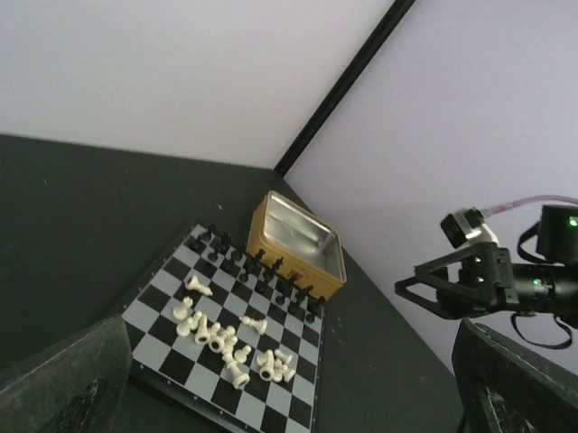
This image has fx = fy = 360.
Looking from the camera, how much further away is the black rows seen at (262, 271) than the board seen at (172, 384)?
=> 23 centimetres.
Which has more distance from the camera: the surface at (29, 409) or the surface at (275, 23)?
=> The surface at (275, 23).
Between the black rows seen at (262, 271) and the surface at (275, 23), how far is it?
=> 46 centimetres.
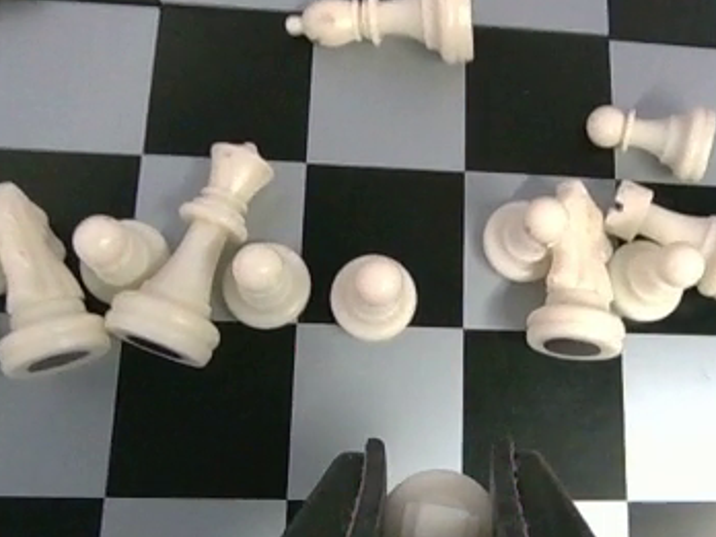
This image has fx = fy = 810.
Which has more distance from the camera: the surface at (66, 33) or the surface at (245, 256)?
=> The surface at (66, 33).
Between the surface at (66, 33) and the surface at (245, 256), how far is it?
=> 7 centimetres.
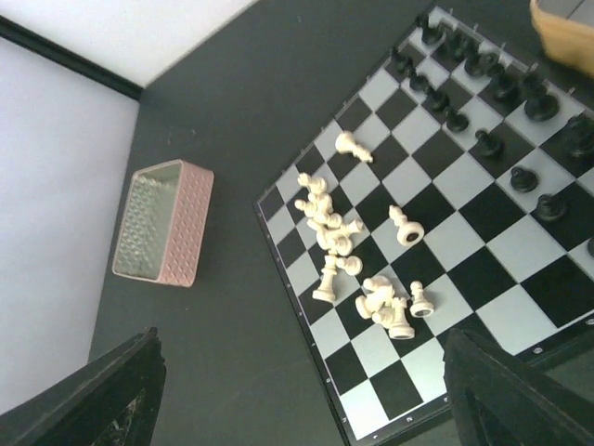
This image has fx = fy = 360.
Which has more distance from the camera: the surface at (216, 74) or the board seen at (501, 279)?
=> The surface at (216, 74).
Between the surface at (315, 42) and the board seen at (501, 279), how far is it?
=> 35 centimetres.
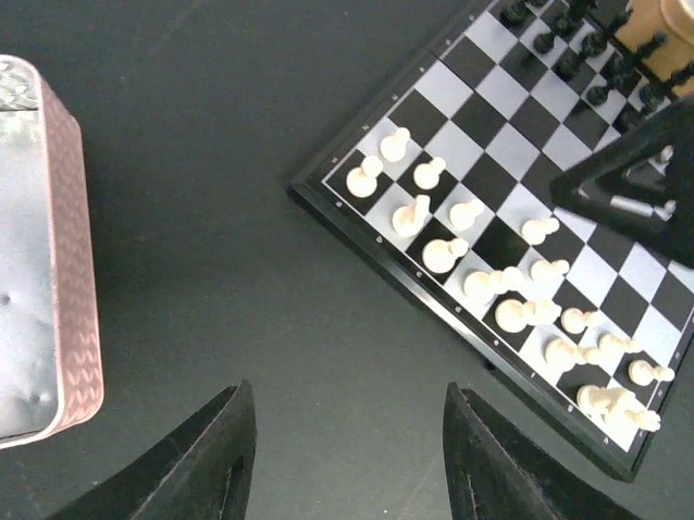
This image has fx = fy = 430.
Which has more distance from the camera: the black-and-grey checkerboard seen at (478, 62) or the surface at (631, 153)?
=> The black-and-grey checkerboard seen at (478, 62).
Between the surface at (410, 57) and the black-and-grey checkerboard seen at (478, 62), how far is it?
=> 5 centimetres.
